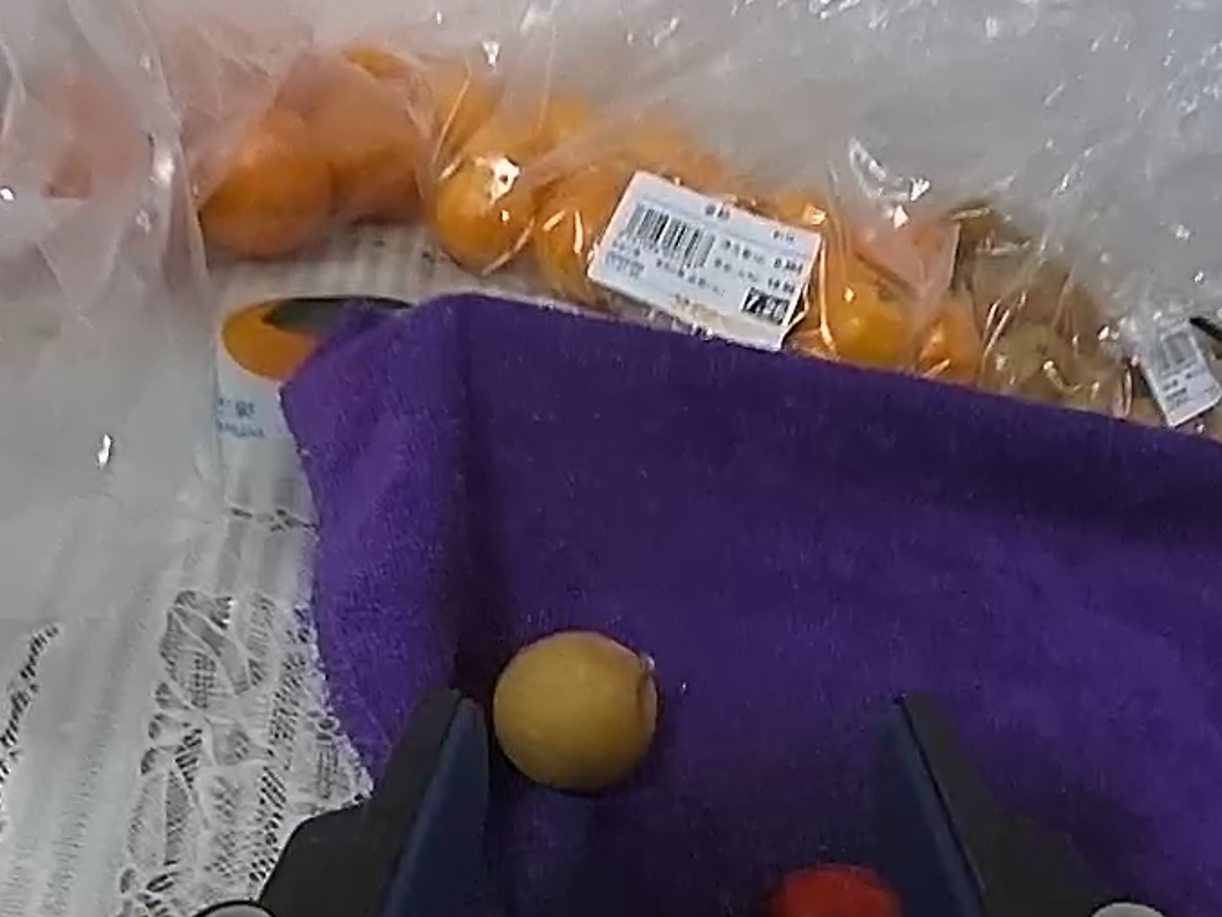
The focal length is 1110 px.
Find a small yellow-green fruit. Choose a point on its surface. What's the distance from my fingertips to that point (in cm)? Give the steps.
Where the fingertips would meet: pixel (677, 725), depth ≈ 13.1 cm
Small yellow-green fruit: pixel (572, 704), depth ≈ 17.3 cm
Ahead = object depth - fingertip depth = 17.3 - 13.1 = 4.2 cm
Right of the fingertips ≈ -1.7 cm
Down from the fingertips ≈ 0.8 cm
Distance = √(ahead² + right² + down²) = √(4.2² + (-1.7)² + 0.8²) = 4.6 cm
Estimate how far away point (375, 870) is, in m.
0.09
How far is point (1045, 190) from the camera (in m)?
0.36
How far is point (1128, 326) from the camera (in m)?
0.33
